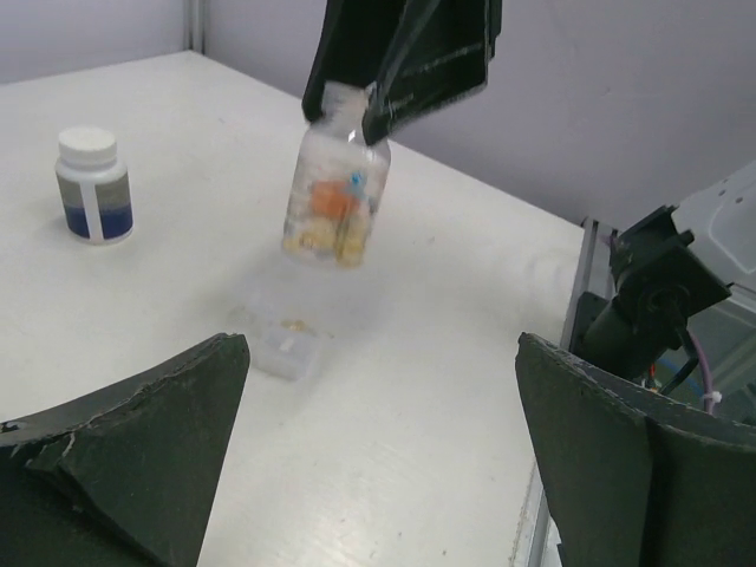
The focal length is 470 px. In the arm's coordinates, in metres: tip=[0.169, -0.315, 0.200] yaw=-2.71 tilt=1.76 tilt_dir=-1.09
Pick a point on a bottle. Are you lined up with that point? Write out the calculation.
Bottle: pixel (339, 176)
Where the gripper would land if lowered straight down: (300, 560)
Offset right in the image ≈ -0.020 m, after correcting for the viewing angle (in raw pixels, the point is right of the landing spot)
Offset up in the image ≈ 0.121 m
Image right, in the arm's axes = (cos(yaw), sin(yaw)) = (cos(-2.71), sin(-2.71)) = (-0.908, -0.418)
Image up, in the arm's axes = (-sin(yaw), cos(yaw)) = (0.418, -0.908)
Move = offset right × image right + offset up × image up = -0.020 × (-0.908, -0.418) + 0.121 × (0.418, -0.908) = (0.069, -0.102) m
New position = tip + move = (0.169, -0.315) + (0.069, -0.102) = (0.238, -0.417) m
Distance to move = √(0.069² + (-0.102)²) = 0.123 m
Lined up (within 0.02 m)? 0.123 ≥ 0.02, so no
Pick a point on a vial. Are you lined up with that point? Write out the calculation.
Vial: pixel (90, 170)
Where the gripper would land if lowered straight down: (300, 560)
Offset right in the image ≈ -0.207 m
Offset up in the image ≈ 0.226 m
Image right, in the arm's axes = (cos(yaw), sin(yaw)) = (cos(-2.71), sin(-2.71)) = (-0.908, -0.418)
Image up, in the arm's axes = (-sin(yaw), cos(yaw)) = (0.418, -0.908)
Move = offset right × image right + offset up × image up = -0.207 × (-0.908, -0.418) + 0.226 × (0.418, -0.908) = (0.282, -0.119) m
New position = tip + move = (0.169, -0.315) + (0.282, -0.119) = (0.451, -0.434) m
Distance to move = √(0.282² + (-0.119)²) = 0.306 m
Lined up (within 0.02 m)? 0.306 ≥ 0.02, so no
